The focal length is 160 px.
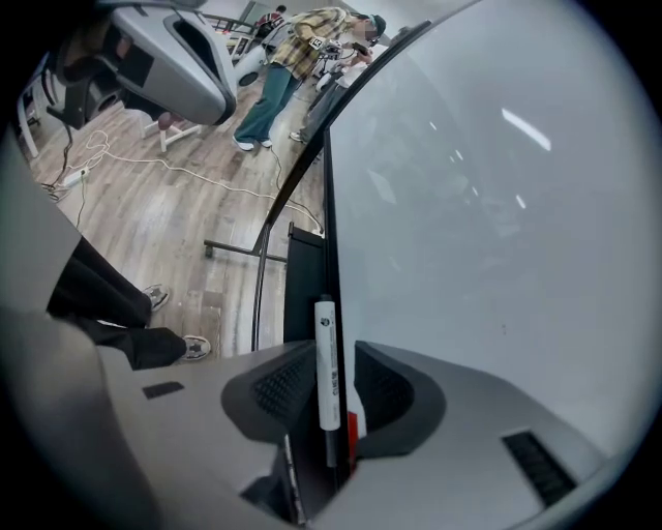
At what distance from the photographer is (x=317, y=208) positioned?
4.464ft

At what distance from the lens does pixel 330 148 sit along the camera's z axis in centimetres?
24.7

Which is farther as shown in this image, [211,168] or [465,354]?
[211,168]

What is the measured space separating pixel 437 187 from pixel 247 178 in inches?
52.02

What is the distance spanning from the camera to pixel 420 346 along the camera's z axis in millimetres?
80

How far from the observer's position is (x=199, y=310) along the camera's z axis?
636 millimetres

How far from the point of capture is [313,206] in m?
1.348

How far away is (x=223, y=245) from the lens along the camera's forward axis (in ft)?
2.358

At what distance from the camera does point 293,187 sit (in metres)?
0.455

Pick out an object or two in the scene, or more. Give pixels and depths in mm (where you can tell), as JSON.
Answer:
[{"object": "black tray", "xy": [305, 272], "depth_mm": 150}, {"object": "white whiteboard marker", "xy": [325, 352]}]

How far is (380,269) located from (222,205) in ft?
3.677

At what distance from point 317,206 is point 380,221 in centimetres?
134.8

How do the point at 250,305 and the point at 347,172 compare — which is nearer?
the point at 347,172

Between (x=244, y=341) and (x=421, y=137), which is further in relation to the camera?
(x=244, y=341)

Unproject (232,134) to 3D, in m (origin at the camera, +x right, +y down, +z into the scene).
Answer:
(-0.955, -1.220, 1.068)

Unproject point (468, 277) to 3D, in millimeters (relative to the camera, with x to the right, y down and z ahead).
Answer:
(67, 7, 64)

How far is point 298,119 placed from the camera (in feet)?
5.622

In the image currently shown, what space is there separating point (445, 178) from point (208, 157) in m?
1.507
